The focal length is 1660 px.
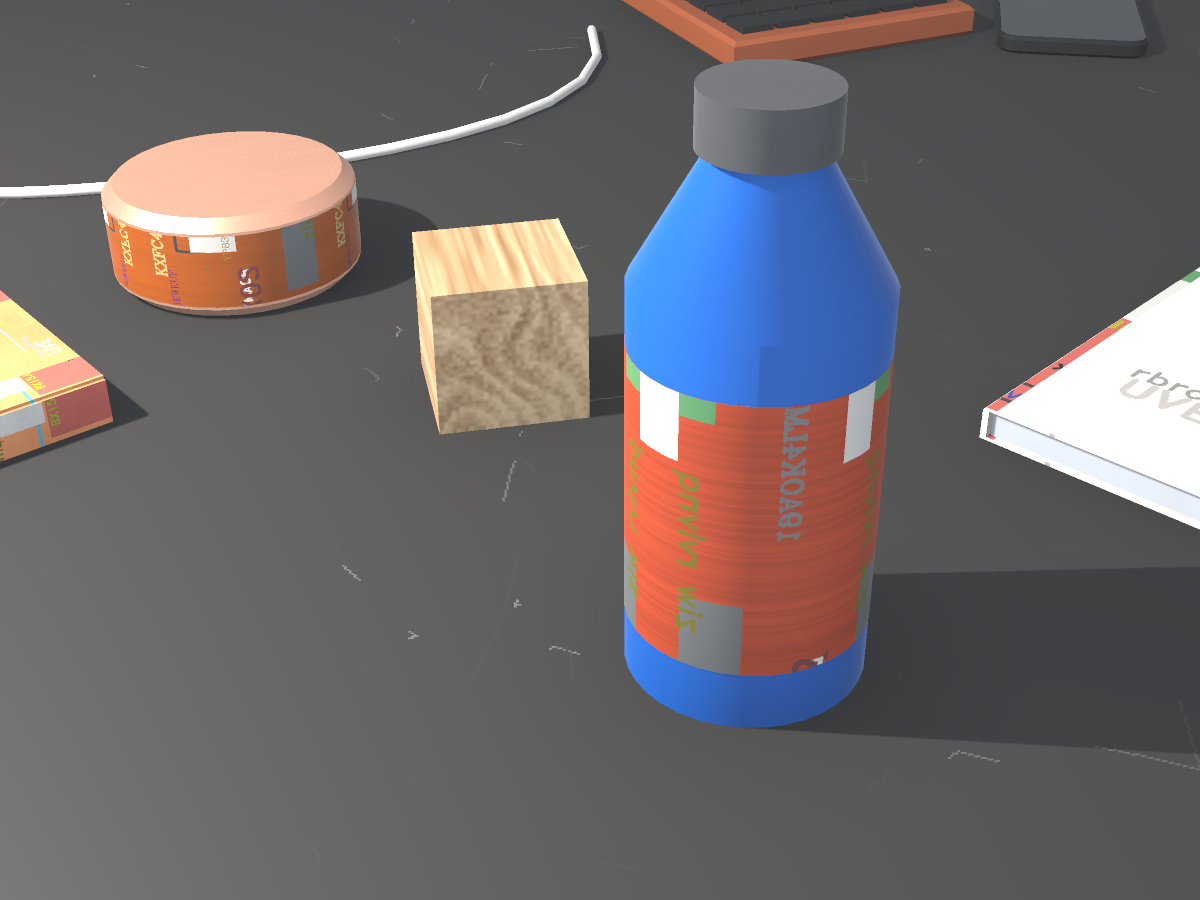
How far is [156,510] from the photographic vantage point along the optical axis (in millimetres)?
449

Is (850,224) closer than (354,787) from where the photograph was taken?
Yes

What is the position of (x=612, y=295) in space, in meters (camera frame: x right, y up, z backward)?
(0.004, 0.052, -0.559)

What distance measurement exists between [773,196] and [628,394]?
0.056m

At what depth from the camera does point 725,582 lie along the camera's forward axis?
35.2 centimetres

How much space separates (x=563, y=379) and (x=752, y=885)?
189mm

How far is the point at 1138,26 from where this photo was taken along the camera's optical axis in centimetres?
77.8

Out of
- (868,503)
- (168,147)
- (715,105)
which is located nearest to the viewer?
(715,105)

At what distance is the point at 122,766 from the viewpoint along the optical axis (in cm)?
36.3

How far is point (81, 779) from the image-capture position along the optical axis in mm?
360

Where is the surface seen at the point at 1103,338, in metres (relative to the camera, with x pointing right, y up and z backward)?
(0.154, 0.034, -0.508)

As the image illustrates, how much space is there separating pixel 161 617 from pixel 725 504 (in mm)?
153

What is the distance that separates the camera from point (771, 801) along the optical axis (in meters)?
0.352

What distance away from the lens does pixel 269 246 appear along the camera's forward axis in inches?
21.09

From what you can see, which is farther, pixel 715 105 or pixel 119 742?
pixel 119 742

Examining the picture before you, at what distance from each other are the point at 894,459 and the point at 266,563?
0.579 feet

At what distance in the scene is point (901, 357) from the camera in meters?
0.520

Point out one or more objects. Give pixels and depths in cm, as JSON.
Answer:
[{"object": "cube", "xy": [502, 325], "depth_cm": 46.8}]
